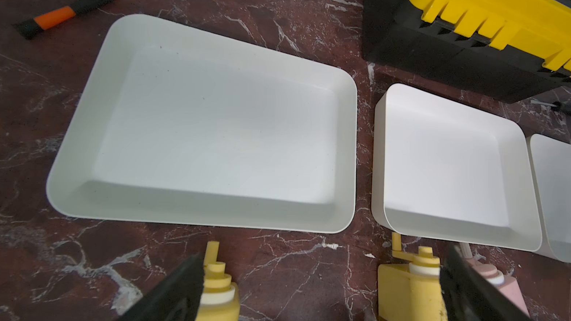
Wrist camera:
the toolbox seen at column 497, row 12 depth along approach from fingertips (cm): 23
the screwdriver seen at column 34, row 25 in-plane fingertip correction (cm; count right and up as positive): -29, 6
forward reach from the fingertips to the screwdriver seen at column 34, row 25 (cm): 20
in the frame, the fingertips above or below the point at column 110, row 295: above
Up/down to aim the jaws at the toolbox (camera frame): up
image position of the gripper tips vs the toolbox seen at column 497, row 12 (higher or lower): lower
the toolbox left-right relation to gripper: right
